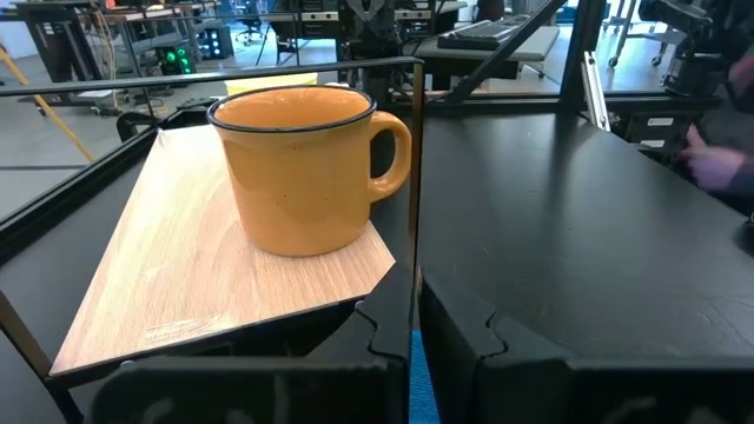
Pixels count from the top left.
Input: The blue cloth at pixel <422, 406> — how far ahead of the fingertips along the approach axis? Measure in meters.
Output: 0.059m
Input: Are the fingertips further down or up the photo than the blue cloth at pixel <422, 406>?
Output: up
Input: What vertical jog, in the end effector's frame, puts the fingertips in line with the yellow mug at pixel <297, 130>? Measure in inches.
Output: up 1.0in
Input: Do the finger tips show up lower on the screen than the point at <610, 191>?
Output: yes
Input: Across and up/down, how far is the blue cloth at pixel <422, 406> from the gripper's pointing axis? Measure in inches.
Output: right 0.5in, down 4.3in
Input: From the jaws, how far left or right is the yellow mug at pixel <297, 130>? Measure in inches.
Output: left 2.3in
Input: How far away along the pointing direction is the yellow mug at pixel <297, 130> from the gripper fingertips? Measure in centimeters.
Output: 13.3cm
